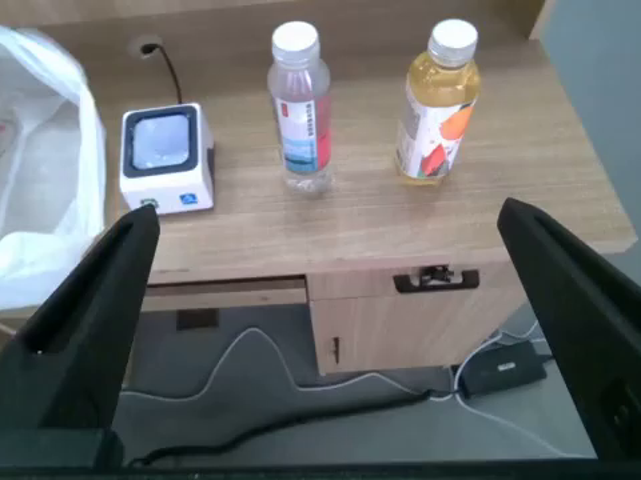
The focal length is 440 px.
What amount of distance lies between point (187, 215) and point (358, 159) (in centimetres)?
21.8

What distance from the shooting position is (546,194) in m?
0.51

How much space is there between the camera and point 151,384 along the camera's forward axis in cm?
109.9

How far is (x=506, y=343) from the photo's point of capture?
3.978 ft

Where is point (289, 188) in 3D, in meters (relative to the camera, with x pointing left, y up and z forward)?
(0.038, 0.062, 0.519)

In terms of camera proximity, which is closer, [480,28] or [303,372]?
[480,28]

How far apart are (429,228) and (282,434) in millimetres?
805

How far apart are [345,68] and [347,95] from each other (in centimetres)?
5.5

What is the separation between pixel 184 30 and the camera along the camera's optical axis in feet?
2.22

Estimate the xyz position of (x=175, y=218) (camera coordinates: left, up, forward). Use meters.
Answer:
(0.171, 0.026, 0.501)

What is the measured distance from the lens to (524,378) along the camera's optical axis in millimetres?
1154

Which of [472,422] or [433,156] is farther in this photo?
[472,422]

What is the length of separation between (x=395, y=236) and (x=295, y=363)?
0.74 m

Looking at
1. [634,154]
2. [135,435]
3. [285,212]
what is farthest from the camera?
[634,154]

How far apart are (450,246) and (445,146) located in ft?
0.36

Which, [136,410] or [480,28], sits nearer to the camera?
[480,28]

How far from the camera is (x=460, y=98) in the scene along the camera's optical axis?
38.9 cm

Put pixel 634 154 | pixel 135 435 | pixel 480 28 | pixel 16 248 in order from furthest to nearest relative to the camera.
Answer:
pixel 634 154 → pixel 135 435 → pixel 480 28 → pixel 16 248

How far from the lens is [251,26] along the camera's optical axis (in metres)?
0.67

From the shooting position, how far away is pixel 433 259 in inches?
18.86

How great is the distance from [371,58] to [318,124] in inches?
11.39

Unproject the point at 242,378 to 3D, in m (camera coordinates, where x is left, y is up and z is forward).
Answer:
(0.203, -0.357, 1.109)

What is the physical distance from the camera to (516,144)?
1.794 ft
